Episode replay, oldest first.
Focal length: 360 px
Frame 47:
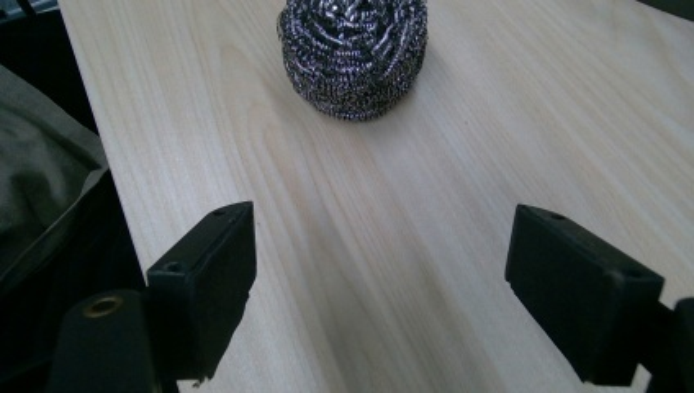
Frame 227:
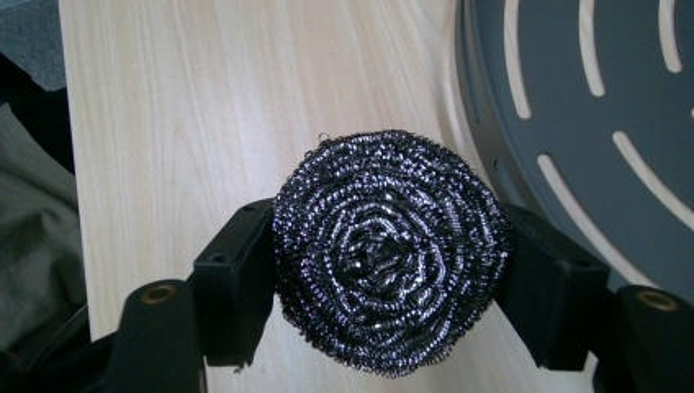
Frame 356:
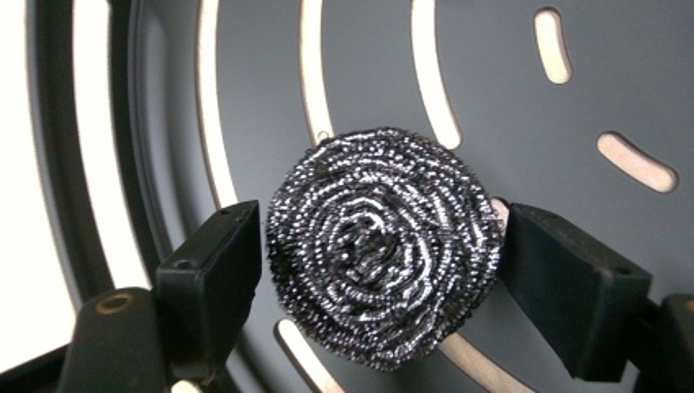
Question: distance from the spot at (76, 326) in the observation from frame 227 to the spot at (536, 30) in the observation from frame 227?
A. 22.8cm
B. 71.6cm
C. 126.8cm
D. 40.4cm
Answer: D.

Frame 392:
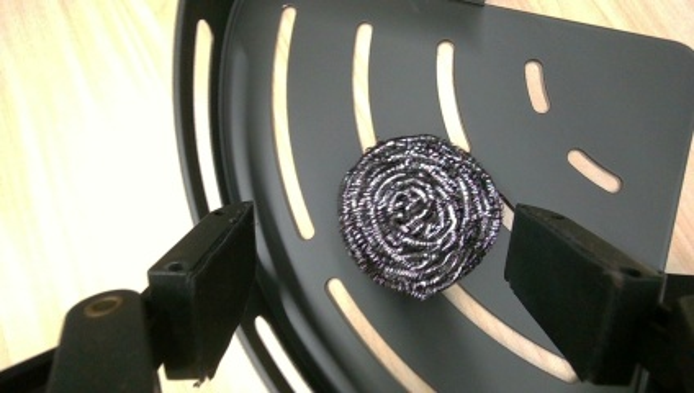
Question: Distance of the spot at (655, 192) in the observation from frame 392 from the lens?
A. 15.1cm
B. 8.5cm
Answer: A.

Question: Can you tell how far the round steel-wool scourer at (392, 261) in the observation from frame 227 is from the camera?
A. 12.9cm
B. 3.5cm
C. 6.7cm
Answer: C.

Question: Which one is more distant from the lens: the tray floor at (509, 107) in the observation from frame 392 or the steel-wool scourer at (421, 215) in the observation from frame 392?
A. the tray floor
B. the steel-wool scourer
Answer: A.

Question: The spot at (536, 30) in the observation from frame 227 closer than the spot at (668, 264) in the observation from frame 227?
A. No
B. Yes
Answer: A.

